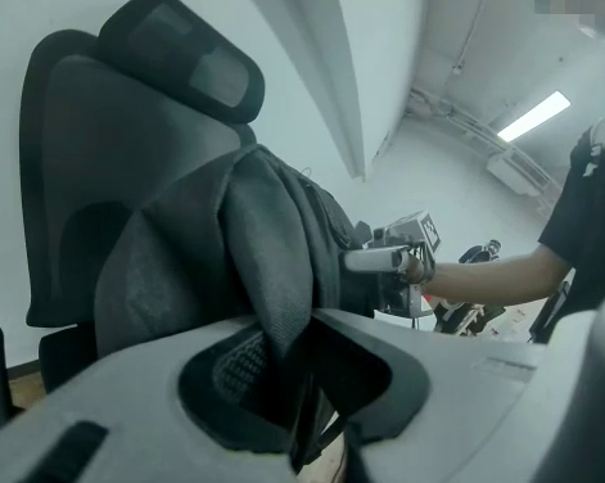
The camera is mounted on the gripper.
Depth reading at the point at x=185, y=129? In centimetres, please. Round it. Format: JSON

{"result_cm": 33}

What's the camera depth reading for the point at x=436, y=165? In centimetres, please. Round it. Format: JSON

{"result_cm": 320}

How far away from the viewer does the point at x=403, y=141 sit? In centimetres, please. Round it. Format: JSON

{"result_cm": 329}

Verify: the point at x=219, y=107 has smaller depth from the camera than the point at x=424, y=91. Format: JSON

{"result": true}

Determine whether the point at x=359, y=347 or the point at x=319, y=86 is closer to the camera. Format: JSON

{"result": "point at x=359, y=347"}

how far away is the point at x=185, y=129 from the point at x=359, y=347
In centimetres, please. Round it. Format: JSON

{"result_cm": 46}

